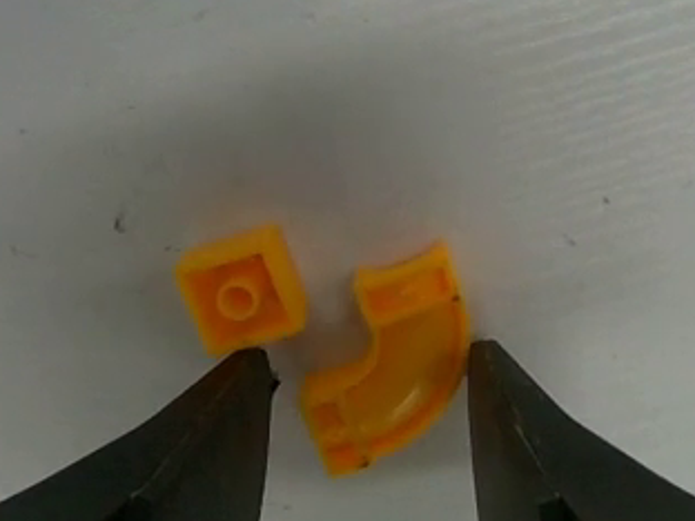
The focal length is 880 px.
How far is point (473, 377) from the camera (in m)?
0.139
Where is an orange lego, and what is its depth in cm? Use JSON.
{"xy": [239, 281], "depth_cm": 13.7}
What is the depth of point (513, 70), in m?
0.135
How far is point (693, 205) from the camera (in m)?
0.143
